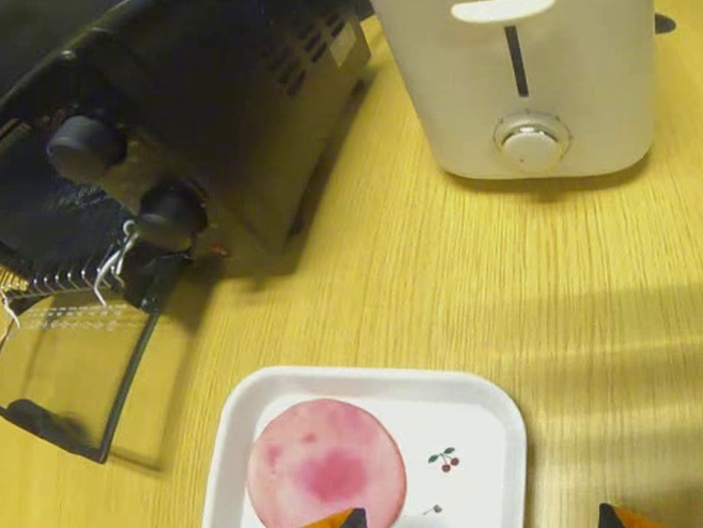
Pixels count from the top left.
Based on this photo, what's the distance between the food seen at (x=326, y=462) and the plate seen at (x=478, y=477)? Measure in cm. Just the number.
6.5
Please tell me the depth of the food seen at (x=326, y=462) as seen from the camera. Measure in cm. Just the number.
18.4
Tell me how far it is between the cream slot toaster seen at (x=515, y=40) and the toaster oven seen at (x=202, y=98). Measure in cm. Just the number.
14.3
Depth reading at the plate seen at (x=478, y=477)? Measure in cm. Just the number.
15.8
